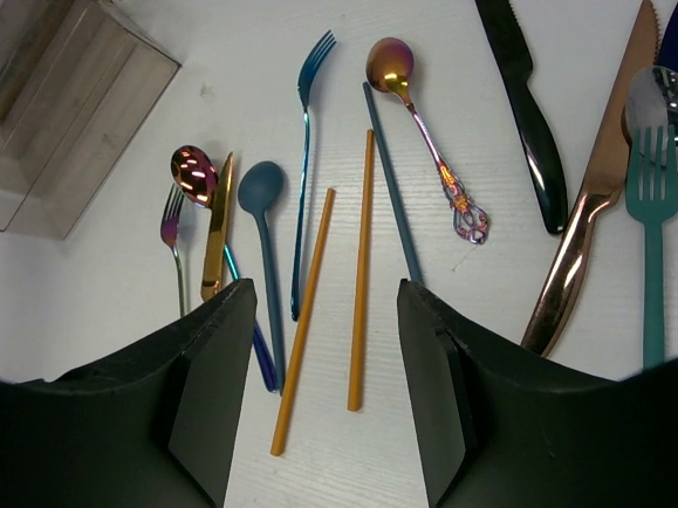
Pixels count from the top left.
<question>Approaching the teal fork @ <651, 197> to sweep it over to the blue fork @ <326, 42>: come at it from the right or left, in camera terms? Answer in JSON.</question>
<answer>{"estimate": "right"}</answer>
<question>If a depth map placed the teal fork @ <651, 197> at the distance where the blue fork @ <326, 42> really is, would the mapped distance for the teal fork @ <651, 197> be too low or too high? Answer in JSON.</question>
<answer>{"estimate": "too high"}</answer>
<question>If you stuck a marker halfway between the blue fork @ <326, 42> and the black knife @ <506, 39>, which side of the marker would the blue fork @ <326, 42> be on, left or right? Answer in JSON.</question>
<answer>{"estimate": "left"}</answer>
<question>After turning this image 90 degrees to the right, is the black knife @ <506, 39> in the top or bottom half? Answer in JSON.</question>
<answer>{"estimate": "bottom"}</answer>
